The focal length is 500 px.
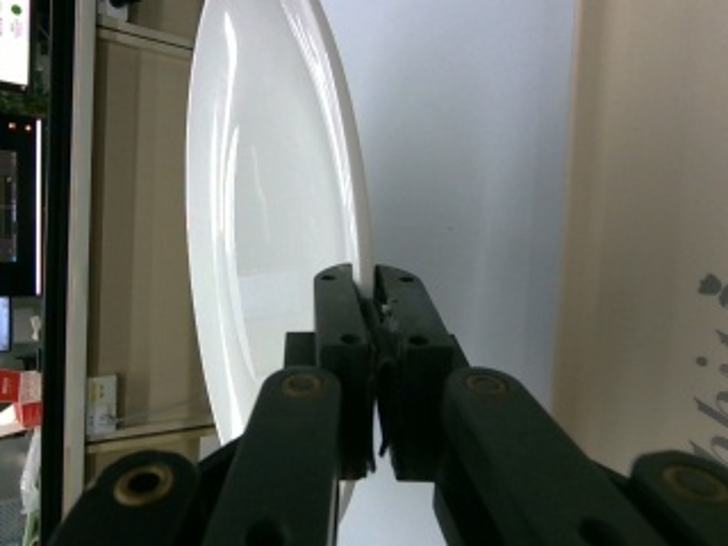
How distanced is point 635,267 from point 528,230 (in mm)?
45

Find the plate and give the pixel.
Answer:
[280, 205]

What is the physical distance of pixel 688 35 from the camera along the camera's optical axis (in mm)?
162

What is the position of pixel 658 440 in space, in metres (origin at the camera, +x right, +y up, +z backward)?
(0.094, -0.054, -0.166)

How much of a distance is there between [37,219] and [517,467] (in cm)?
183.7

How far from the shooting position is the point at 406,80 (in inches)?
10.67

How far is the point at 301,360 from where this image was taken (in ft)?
0.302

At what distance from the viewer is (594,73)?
0.181 m

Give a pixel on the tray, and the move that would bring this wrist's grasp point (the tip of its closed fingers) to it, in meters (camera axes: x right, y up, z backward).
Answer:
[681,171], offset (0.099, 0.039, -0.049)

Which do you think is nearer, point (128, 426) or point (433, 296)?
point (433, 296)

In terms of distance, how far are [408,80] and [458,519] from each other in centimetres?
24.3

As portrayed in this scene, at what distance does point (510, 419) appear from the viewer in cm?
6.5

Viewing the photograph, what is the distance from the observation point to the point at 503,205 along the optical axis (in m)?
0.218

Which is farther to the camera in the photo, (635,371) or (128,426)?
(128,426)

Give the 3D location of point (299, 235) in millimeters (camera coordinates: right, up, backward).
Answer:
(-25, 14, -188)

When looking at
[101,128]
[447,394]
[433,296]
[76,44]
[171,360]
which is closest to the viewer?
[447,394]

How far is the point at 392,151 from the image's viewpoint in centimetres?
27.9

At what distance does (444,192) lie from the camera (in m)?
0.245

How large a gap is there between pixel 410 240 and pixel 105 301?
1306 millimetres
